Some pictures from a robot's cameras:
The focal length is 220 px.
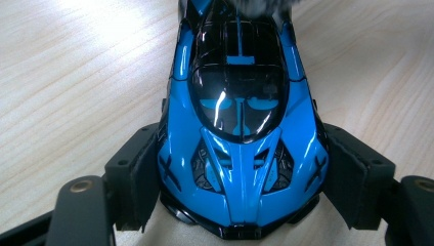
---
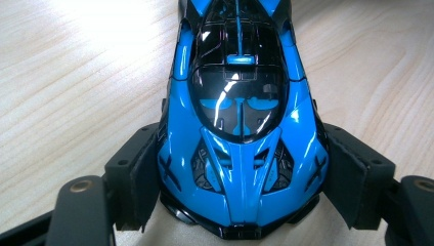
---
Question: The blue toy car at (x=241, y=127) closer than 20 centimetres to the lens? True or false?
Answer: True

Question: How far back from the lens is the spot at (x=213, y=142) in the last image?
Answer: Roughly 7.8 centimetres

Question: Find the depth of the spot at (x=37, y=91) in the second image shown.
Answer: Roughly 12.9 centimetres

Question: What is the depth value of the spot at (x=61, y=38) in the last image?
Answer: Roughly 15.3 centimetres

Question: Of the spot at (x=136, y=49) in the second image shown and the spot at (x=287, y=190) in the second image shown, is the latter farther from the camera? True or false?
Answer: False

